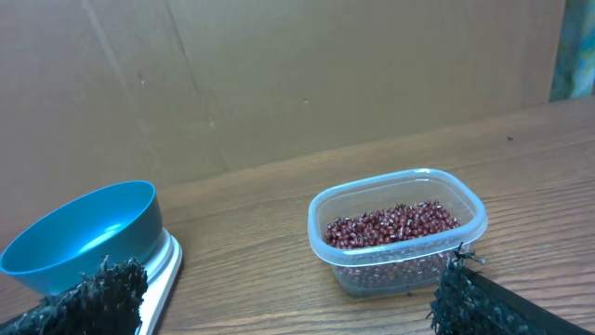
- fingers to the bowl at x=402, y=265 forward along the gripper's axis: 13 cm
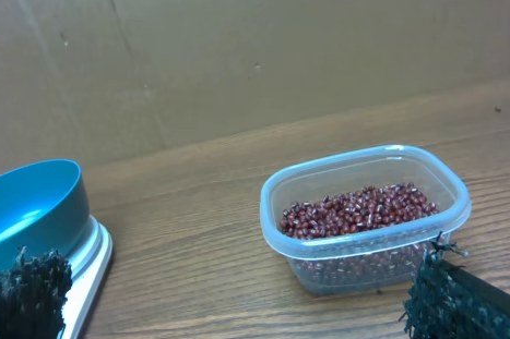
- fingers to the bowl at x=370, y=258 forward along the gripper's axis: 13 cm
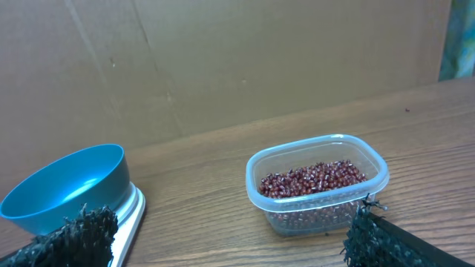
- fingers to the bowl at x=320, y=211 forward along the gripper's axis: 13 cm
